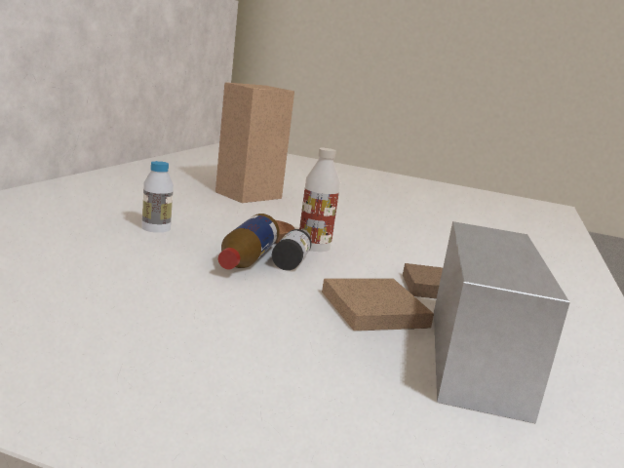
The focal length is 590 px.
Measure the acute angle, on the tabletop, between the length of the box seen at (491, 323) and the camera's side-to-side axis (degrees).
about 79°
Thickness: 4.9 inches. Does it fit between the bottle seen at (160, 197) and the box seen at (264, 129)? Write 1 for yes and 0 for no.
1
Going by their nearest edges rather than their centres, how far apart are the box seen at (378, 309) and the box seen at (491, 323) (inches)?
about 0.2 inches
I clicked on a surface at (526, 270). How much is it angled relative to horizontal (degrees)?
about 0°
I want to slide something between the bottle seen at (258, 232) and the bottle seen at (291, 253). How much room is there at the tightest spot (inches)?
about 0.5 inches
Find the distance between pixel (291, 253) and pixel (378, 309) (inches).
about 8.1 inches
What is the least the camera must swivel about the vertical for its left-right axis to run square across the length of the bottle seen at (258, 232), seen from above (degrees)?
about 11°
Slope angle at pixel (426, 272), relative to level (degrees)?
about 0°
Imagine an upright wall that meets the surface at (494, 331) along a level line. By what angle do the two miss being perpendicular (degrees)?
about 90°
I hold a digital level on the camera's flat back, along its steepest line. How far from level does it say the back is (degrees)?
about 73°
